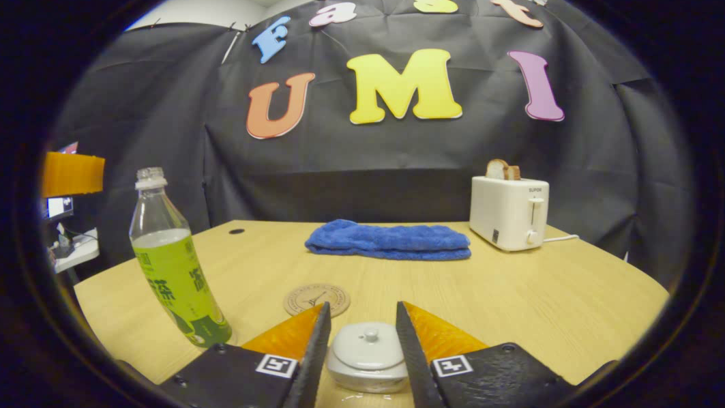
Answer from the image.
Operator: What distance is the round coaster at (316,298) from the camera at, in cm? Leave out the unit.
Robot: 27.4
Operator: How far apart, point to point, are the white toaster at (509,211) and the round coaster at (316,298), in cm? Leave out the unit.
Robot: 38.5
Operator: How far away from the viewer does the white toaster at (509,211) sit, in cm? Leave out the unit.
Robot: 35.7
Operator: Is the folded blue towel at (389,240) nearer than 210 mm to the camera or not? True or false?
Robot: False.
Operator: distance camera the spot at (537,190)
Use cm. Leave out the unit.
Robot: 32.4
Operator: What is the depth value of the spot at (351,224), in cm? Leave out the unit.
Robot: 57.4
